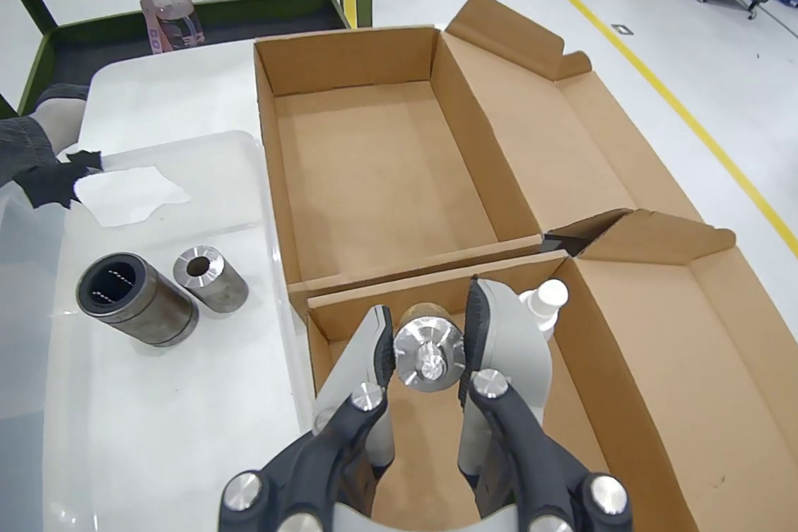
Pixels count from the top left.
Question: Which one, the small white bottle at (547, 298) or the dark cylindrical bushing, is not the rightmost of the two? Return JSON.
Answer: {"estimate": "the dark cylindrical bushing"}

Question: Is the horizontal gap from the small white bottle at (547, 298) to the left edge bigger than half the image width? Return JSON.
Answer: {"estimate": "yes"}

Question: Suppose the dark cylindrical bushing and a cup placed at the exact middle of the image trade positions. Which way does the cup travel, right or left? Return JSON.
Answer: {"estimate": "left"}

